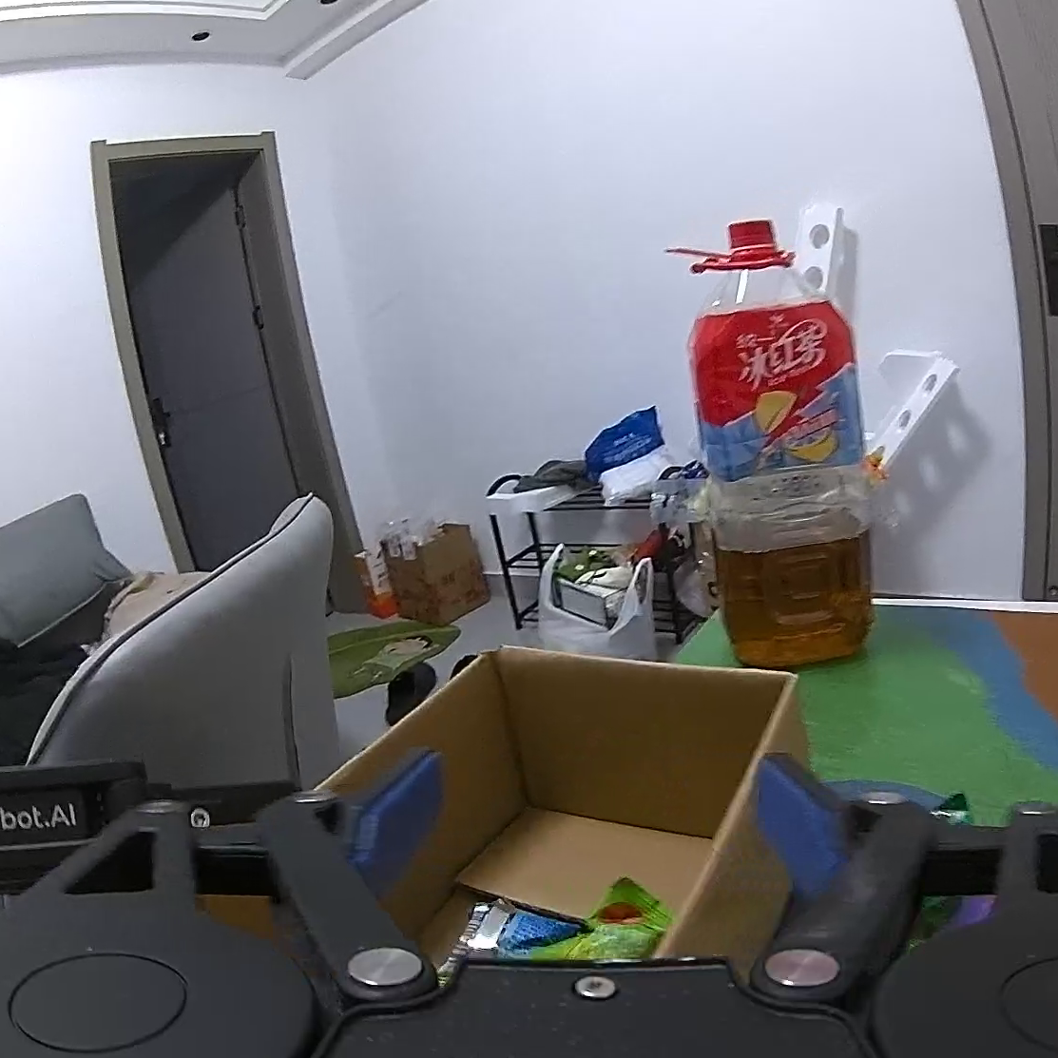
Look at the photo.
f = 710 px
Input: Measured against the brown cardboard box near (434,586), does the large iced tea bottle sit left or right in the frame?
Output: right
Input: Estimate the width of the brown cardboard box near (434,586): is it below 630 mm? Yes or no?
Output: yes
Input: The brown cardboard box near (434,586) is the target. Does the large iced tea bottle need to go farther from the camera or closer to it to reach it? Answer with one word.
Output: farther
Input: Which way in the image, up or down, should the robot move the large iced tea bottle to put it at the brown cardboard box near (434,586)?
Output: down
